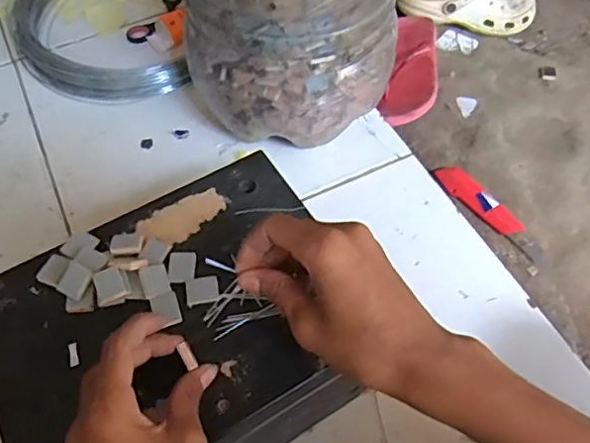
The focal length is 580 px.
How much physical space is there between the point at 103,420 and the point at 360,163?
1.448ft

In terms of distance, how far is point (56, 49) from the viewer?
0.778m

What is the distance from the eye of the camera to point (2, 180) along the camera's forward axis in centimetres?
66.6

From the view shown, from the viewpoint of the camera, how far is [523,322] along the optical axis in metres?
0.573

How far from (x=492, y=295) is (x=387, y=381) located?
310 millimetres

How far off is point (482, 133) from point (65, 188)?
0.554 metres

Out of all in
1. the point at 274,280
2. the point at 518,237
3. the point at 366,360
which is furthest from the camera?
the point at 518,237

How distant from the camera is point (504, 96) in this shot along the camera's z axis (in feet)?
2.855

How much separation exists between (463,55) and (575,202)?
0.336m

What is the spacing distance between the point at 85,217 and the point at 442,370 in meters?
0.469

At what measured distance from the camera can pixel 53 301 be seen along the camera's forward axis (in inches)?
17.45

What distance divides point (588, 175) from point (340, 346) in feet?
1.980

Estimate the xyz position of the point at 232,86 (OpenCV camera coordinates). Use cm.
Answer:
(-6.6, -14.2, 60.3)

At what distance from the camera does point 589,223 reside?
2.432 ft

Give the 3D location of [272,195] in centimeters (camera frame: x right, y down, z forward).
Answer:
(-1.9, -2.2, 49.7)

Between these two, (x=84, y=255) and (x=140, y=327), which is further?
(x=84, y=255)

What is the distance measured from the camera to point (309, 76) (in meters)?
0.578

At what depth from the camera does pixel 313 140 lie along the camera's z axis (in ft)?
2.121

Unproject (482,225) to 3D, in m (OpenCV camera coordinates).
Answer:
(0.243, 0.004, 0.759)

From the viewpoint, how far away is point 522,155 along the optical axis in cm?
79.8

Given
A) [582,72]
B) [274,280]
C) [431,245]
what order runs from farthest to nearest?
1. [582,72]
2. [431,245]
3. [274,280]

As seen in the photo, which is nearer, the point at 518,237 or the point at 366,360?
the point at 366,360

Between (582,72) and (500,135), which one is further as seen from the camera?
(582,72)
